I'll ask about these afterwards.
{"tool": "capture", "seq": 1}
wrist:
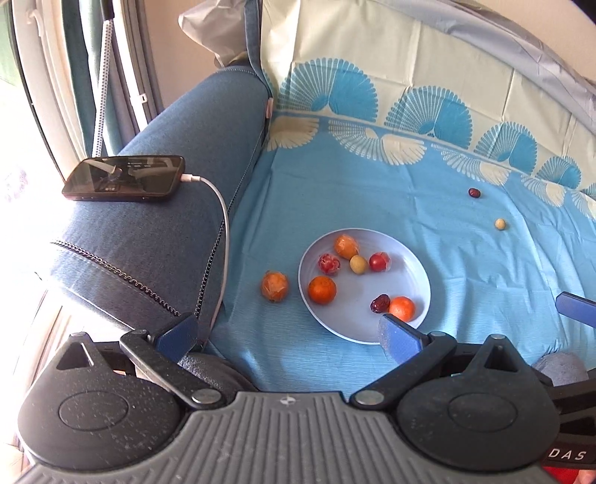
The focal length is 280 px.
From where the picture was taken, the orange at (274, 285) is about 0.360 metres away.
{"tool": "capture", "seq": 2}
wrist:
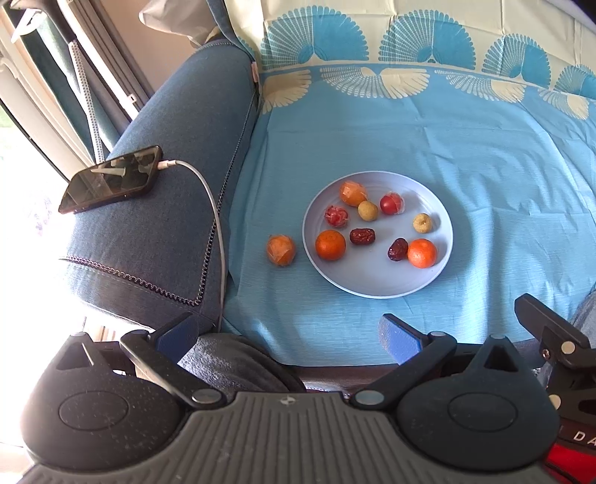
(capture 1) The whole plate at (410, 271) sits 0.404 metres from the camera.
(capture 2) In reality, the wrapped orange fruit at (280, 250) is 0.037 metres wide.
